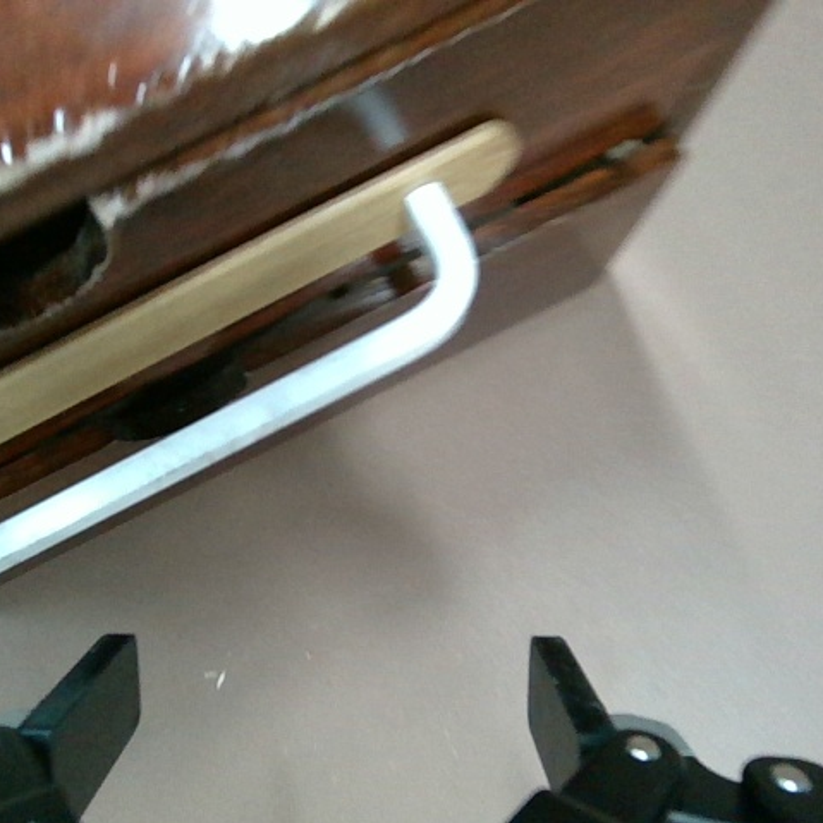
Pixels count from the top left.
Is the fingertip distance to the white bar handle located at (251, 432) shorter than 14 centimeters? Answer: yes
